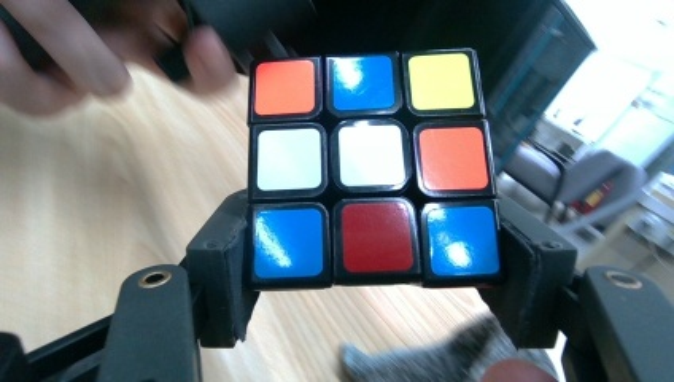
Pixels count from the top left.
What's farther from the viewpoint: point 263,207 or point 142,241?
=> Point 142,241
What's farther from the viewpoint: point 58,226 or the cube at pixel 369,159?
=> Point 58,226
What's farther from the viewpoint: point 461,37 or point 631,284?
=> Point 461,37
